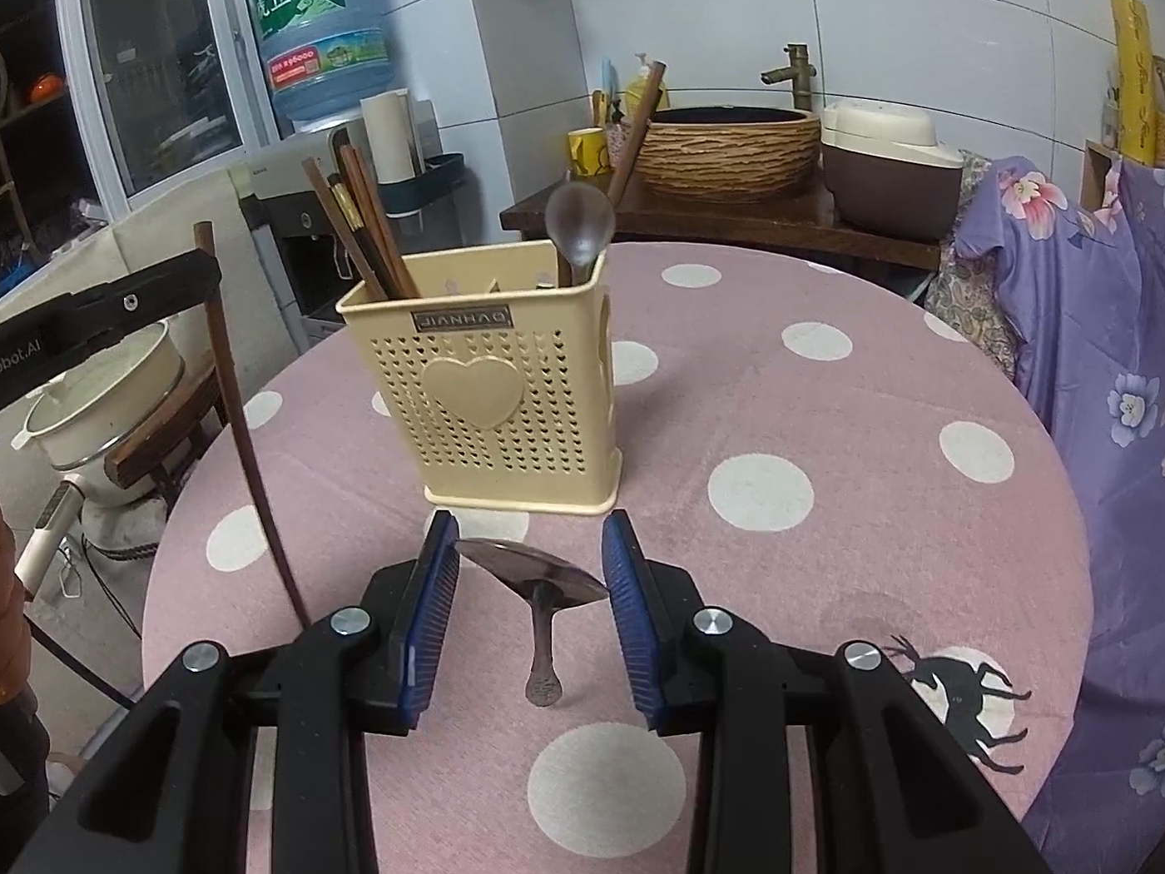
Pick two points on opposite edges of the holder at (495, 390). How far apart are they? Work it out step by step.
True size ≈ 16.8 cm
Edge pixels: (469, 248), (488, 507)
Apparent size = √((488 − 469)² + (507 − 248)²) = 260 px
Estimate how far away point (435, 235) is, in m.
1.047
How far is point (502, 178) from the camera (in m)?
0.985
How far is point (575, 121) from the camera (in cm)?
112.2
